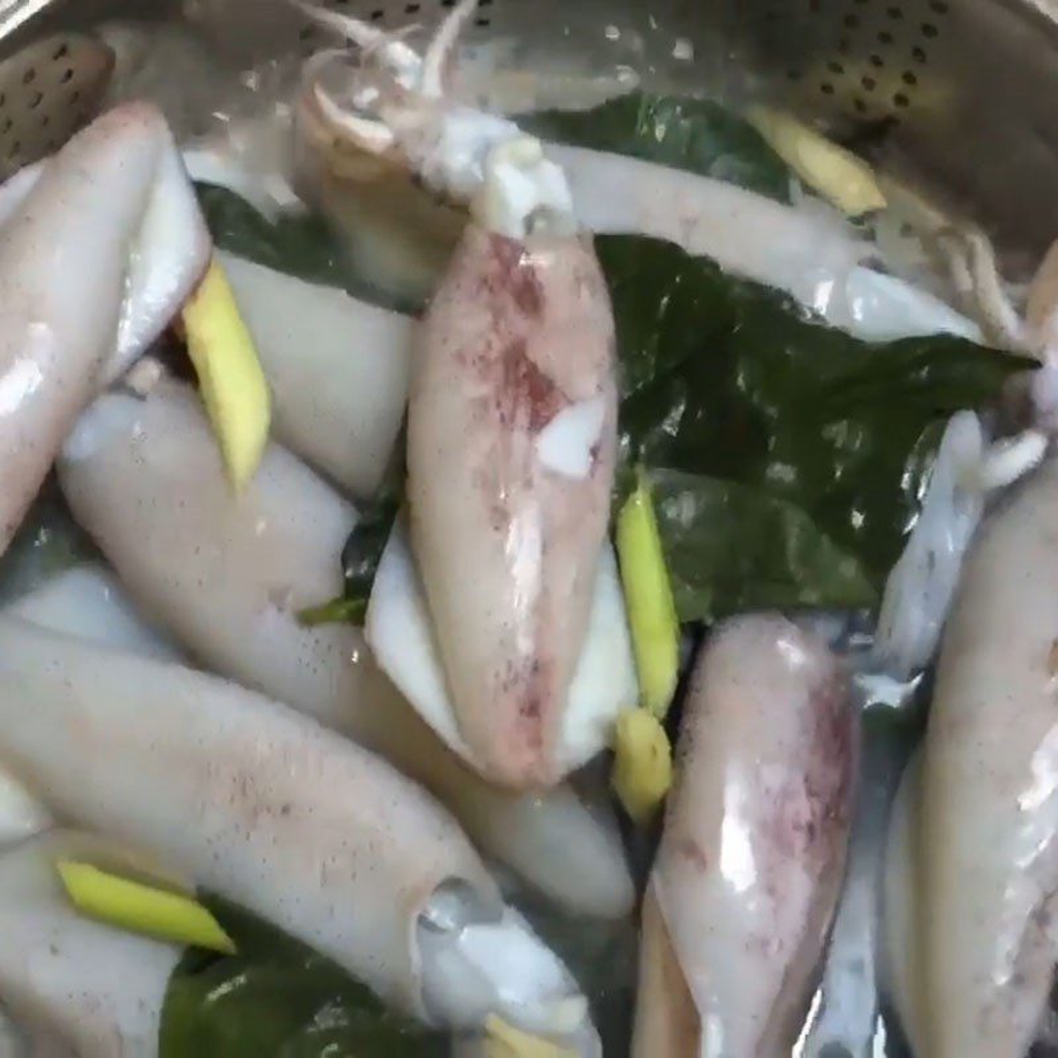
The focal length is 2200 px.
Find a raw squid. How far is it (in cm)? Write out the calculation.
Pixel: (262, 632)
Edges: (83, 418), (619, 914)
Apparent span = sqrt((619 - 83)**2 + (914 - 418)**2) = 730 px
Real span ~ 12.5 cm
Distance from the camera = focal length * real span / apparent span = 2200 * 12.5 / 730 = 37.7 cm
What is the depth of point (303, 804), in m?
0.359
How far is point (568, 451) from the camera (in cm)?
35.5
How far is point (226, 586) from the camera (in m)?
0.374
